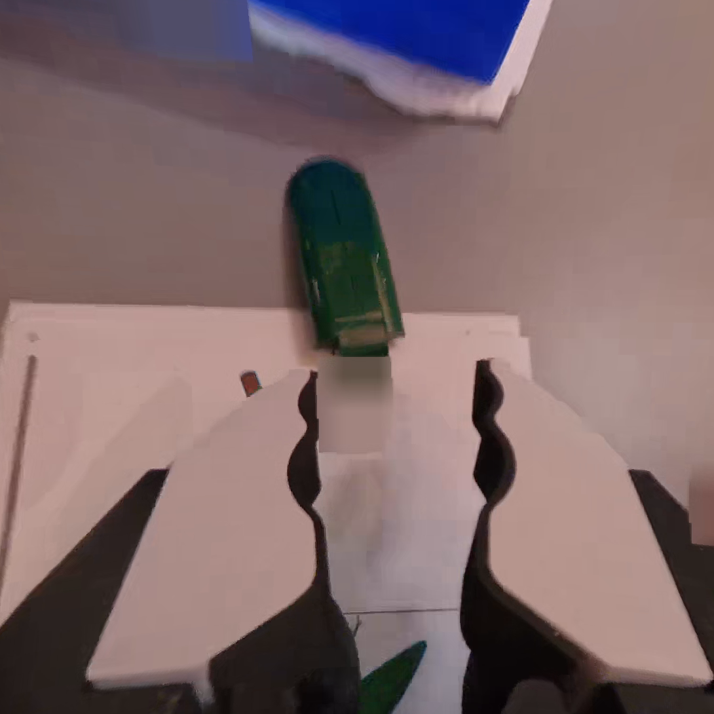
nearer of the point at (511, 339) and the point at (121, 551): The point at (121, 551).
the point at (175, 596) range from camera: 70 mm.
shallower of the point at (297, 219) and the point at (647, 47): The point at (297, 219).
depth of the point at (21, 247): 199 mm.
